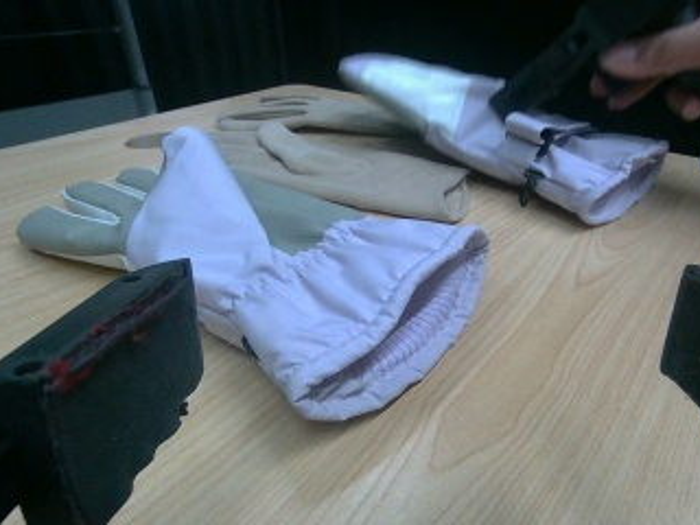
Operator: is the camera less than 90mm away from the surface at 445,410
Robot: Nope
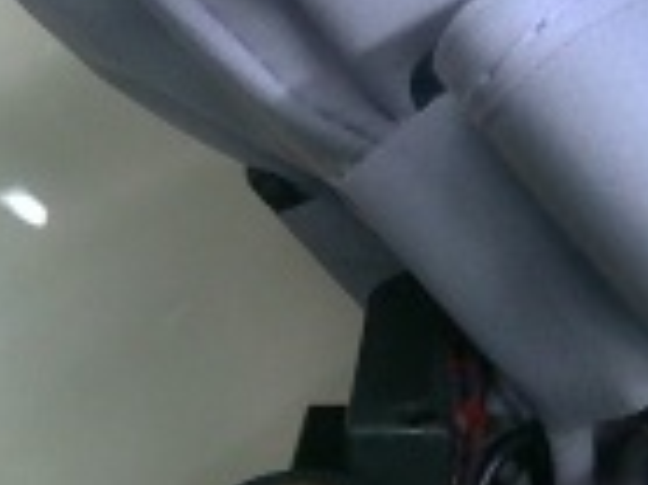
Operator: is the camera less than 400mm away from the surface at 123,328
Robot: Yep
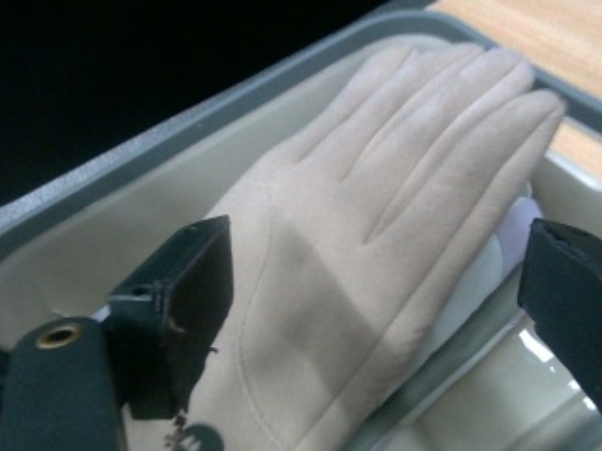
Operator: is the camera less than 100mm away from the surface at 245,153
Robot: Nope
